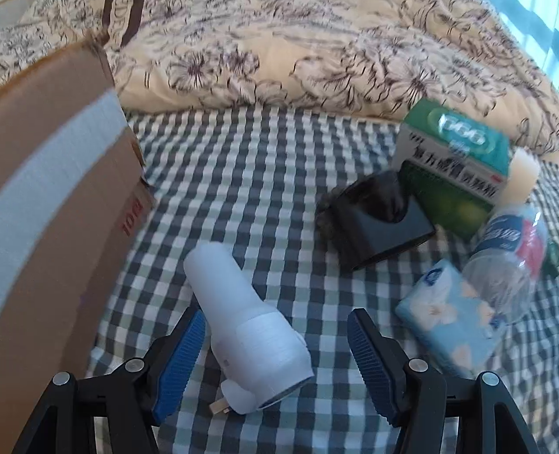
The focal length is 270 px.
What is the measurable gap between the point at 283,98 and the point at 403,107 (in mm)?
146

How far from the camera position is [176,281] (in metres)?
0.170

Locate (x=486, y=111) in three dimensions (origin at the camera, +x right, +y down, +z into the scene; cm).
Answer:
(28.3, -16.4, 26.2)

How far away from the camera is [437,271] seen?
0.153 meters

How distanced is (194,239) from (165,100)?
208 mm

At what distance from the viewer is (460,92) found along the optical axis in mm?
265

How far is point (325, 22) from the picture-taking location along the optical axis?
30.3 centimetres

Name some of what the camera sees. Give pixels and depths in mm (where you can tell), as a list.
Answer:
- clear plastic pack [508, 259]
- blue tissue packet [452, 319]: 135 mm
- cardboard box [23, 223]
- checked sheet [267, 162]: 247 mm

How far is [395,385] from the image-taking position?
6.5 centimetres

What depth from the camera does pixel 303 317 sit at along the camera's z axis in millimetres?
157

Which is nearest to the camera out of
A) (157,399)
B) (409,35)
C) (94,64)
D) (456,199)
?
(157,399)

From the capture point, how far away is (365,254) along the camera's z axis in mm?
154

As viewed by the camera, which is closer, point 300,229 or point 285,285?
point 285,285

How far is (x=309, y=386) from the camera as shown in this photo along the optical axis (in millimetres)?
129

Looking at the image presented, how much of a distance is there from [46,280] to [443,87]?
1.381 ft

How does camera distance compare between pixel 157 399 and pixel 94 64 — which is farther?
pixel 94 64

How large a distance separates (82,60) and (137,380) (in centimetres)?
15.4

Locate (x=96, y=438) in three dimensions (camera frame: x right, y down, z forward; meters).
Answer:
(-0.108, 0.123, 0.093)
